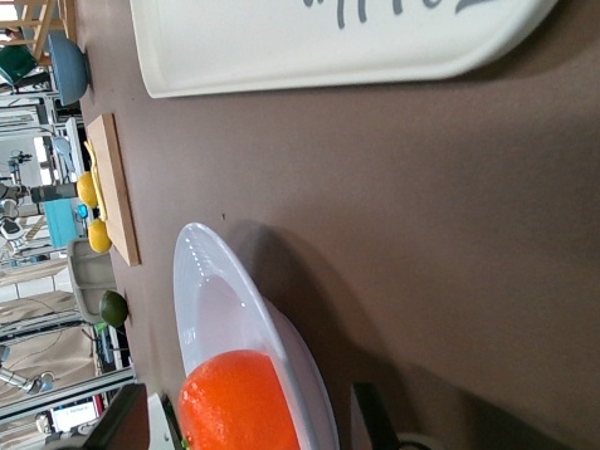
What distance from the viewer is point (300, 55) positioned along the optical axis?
0.630ft

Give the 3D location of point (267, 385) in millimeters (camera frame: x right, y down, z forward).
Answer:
(-15, 74, 223)

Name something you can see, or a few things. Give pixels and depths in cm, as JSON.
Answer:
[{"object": "plate", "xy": [252, 296], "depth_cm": 19.2}, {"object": "orange", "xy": [239, 422], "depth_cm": 21.7}]

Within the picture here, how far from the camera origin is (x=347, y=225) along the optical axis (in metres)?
0.189

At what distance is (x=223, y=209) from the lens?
0.325 meters

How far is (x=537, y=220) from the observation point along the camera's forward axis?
0.377 ft

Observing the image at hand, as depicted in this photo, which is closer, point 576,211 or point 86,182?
point 576,211

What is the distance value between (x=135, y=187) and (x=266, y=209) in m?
0.444

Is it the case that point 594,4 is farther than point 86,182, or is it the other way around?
point 86,182

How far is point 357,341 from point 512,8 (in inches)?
5.29

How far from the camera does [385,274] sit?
0.173 m

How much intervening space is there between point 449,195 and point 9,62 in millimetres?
1129

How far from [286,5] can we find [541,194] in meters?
0.129

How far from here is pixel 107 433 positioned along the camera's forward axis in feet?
0.400

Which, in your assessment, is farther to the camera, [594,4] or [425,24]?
[425,24]

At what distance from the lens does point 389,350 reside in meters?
0.180

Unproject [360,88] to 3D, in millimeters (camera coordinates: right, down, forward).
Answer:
(20, -46, 165)

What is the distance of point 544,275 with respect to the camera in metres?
0.116
